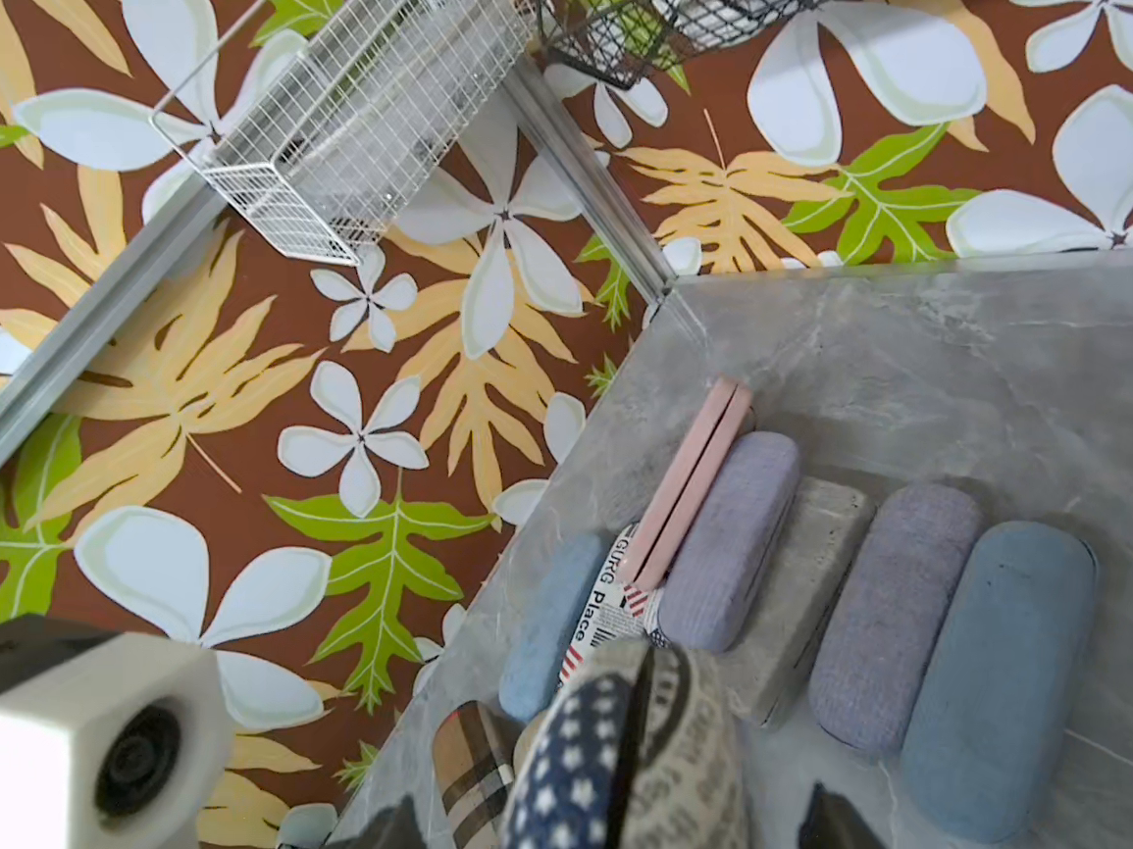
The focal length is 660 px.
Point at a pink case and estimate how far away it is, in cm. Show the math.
Location: (721, 392)
Opposite edges: (621, 582), (729, 378)
Size in pixels = √((729 − 621)² + (582 − 378)²) = 231 px
Physical size ≈ 16.1 cm
Depth = focal length × physical size ÷ size in pixels = 660 × 16.1 ÷ 231 = 46.0 cm
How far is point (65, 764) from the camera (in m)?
0.103
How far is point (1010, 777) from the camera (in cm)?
31.6
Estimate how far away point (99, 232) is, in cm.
50.4
